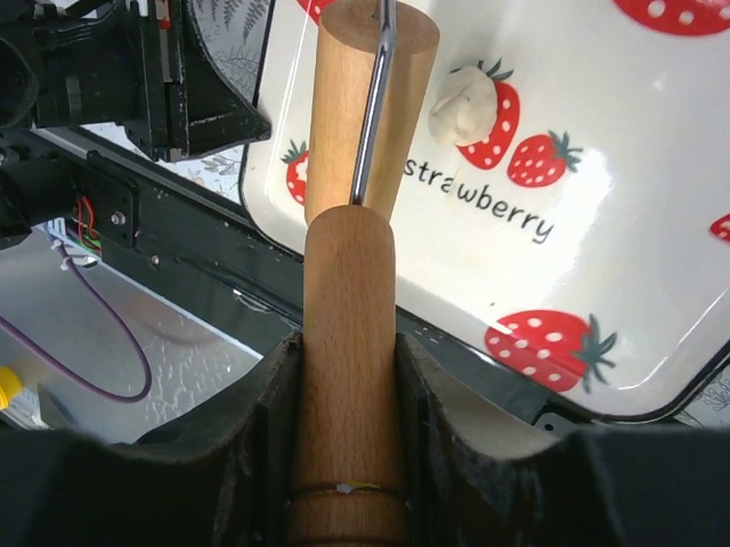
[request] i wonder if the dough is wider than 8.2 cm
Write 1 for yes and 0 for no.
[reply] 0
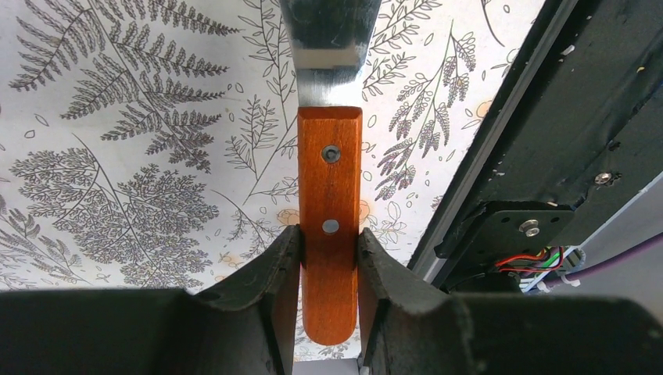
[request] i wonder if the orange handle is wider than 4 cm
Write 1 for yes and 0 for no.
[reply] 0
